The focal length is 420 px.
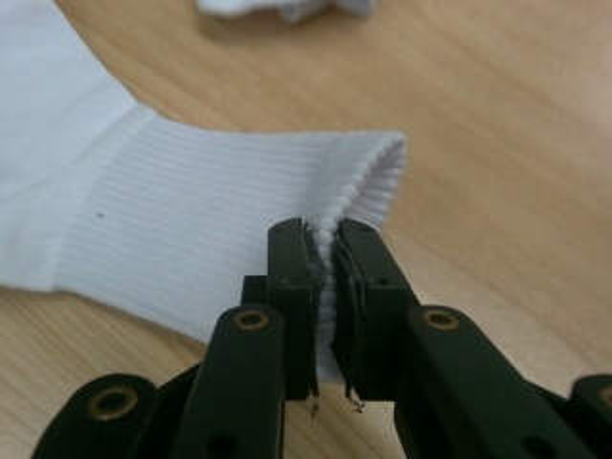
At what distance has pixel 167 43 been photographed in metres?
0.18

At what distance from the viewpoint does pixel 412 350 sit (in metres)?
0.07

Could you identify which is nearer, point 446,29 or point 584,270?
point 584,270

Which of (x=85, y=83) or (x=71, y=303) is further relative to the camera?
(x=85, y=83)

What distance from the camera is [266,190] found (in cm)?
12.8

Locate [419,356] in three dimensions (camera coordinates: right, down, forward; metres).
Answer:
(0.017, 0.020, 0.065)

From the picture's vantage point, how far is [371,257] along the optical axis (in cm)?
8.3

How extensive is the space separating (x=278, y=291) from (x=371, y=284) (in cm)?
1.7

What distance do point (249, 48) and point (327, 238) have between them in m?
0.12

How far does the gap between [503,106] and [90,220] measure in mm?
155

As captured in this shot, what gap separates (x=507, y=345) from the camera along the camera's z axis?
0.13 m

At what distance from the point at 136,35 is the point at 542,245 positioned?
0.19 m

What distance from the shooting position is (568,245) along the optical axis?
0.459 feet

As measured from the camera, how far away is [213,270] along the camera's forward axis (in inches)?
4.55

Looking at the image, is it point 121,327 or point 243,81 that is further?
point 243,81

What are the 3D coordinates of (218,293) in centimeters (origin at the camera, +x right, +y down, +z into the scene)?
(-2.4, 1.7, 11.1)

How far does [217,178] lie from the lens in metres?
0.14

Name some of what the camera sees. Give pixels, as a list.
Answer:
- ribbed cuff (356, 176)
